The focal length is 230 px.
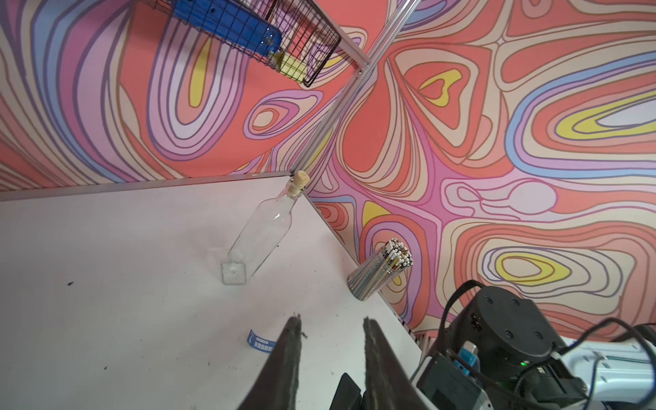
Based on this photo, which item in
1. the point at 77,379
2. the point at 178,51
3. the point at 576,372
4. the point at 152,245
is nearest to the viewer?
the point at 576,372

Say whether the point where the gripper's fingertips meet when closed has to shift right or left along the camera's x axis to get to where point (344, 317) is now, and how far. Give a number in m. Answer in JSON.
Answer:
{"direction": "right", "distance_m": 0.039}

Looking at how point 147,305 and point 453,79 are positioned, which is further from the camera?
point 453,79

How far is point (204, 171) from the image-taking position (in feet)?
2.05

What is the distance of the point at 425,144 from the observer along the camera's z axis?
0.69 meters

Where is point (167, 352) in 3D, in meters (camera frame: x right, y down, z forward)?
(-0.242, 0.212, 0.343)

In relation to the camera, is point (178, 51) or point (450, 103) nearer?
point (178, 51)

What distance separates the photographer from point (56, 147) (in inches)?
14.62

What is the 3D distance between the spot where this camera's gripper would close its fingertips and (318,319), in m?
0.49

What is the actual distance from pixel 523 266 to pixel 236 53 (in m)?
0.85

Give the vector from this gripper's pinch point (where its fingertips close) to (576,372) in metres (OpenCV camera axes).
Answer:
(0.266, 0.122, 0.151)

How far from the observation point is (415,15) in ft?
2.17

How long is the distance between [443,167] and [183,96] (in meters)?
0.67

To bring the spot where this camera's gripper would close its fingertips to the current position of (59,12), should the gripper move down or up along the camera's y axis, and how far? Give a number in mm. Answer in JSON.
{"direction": "up", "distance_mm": 270}

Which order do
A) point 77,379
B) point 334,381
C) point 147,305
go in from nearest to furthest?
point 77,379
point 147,305
point 334,381

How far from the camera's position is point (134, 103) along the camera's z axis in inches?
16.00

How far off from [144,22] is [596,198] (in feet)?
3.07

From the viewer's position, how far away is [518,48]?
55.4 centimetres

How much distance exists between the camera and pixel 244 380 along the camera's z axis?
0.38 meters

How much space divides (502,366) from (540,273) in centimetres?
57.3

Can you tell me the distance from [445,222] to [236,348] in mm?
612

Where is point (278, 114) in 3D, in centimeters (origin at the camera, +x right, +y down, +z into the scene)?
(-14.8, -23.8, 67.0)

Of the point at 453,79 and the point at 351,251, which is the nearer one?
the point at 453,79

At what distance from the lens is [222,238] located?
52.9 centimetres

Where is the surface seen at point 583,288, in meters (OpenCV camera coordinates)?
(0.619, 0.200, 0.559)

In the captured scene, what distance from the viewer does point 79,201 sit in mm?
399

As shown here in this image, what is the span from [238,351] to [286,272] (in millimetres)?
196
